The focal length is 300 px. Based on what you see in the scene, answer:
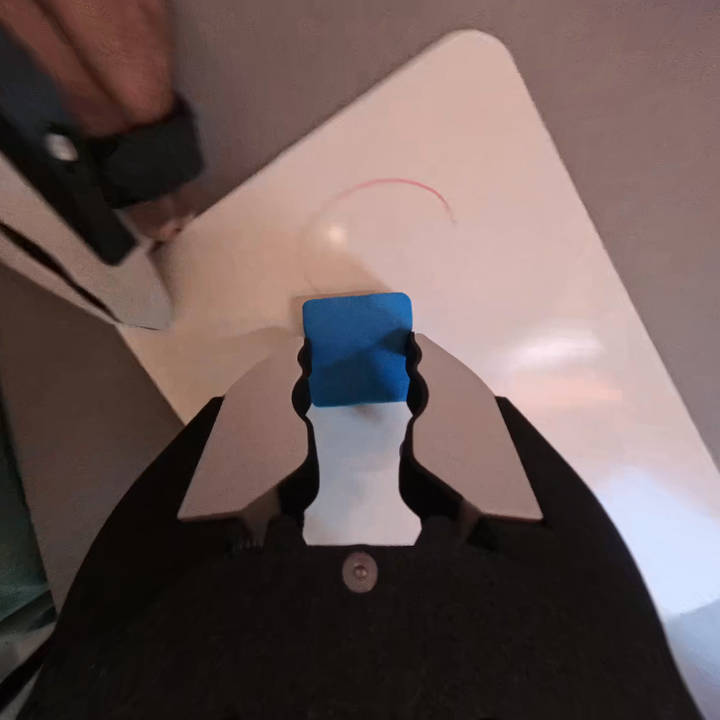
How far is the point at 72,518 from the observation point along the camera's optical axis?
0.187m

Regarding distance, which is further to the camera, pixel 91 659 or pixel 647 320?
pixel 647 320

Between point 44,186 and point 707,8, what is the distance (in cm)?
26.0

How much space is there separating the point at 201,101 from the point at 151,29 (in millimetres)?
63

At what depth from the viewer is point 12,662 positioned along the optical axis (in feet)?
3.538

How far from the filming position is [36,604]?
0.223 metres

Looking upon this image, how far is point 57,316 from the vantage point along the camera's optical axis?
16.8 cm

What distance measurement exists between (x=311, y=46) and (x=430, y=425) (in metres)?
0.180

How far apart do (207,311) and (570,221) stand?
0.615ft

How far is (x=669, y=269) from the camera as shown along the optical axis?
0.145 m

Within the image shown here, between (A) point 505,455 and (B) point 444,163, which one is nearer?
(A) point 505,455

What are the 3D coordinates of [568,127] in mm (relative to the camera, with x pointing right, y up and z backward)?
(96, 107, -139)

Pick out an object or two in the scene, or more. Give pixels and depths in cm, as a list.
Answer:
- blue eraser (356, 347): 13.6 cm
- red circle (402, 180): 14.7 cm
- whiteboard (506, 272): 15.0 cm

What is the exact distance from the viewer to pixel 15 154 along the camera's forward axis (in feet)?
0.245

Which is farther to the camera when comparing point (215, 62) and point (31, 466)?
point (31, 466)

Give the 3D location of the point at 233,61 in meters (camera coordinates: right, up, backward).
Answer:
(-0.061, 0.143, -0.144)

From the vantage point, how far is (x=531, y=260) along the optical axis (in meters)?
0.148

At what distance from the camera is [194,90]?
147mm
